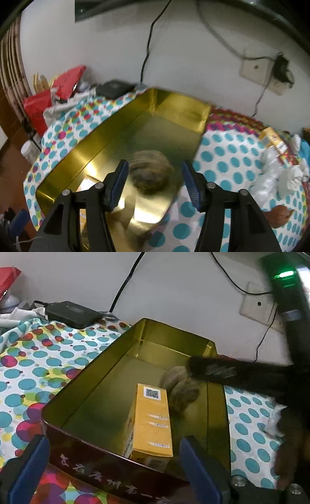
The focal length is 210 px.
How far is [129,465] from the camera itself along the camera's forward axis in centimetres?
13.5

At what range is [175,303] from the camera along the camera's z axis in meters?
0.498

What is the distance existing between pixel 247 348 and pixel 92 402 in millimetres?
451

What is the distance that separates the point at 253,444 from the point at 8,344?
429mm

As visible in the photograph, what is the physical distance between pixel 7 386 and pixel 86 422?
0.117 metres

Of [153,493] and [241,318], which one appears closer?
[153,493]

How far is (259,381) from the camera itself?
0.370 feet

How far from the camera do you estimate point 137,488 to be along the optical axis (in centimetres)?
14.6

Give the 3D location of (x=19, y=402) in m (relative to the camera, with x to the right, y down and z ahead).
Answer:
(-0.155, 0.029, 0.210)

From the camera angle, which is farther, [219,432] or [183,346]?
[183,346]

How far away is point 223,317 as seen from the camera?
504 millimetres

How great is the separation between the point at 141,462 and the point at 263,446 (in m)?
0.218

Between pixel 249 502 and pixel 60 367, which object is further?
pixel 60 367

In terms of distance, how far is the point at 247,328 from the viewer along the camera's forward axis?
20.14 inches

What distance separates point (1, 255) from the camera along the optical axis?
1.400 ft

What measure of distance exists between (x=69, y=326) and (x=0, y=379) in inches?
8.53

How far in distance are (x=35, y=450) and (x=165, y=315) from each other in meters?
0.476

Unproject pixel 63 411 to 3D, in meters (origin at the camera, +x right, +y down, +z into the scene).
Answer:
(-0.086, 0.032, 0.189)

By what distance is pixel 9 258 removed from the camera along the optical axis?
436 mm

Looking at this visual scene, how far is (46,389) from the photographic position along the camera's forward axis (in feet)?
0.800

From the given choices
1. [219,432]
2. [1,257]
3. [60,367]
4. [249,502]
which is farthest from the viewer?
[1,257]

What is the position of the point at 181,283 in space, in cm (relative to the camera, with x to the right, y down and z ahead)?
(6.9, -22.1, 47.3)

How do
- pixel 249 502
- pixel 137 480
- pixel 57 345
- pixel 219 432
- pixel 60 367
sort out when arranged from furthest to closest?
pixel 57 345 → pixel 60 367 → pixel 219 432 → pixel 137 480 → pixel 249 502
